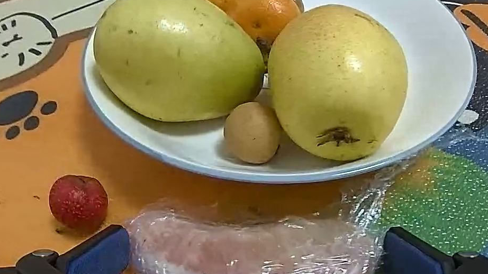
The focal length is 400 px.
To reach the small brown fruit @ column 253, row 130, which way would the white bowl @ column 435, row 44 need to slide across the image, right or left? left
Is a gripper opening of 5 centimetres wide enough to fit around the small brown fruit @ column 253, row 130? yes
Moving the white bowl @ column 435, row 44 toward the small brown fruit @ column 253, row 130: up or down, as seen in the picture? down
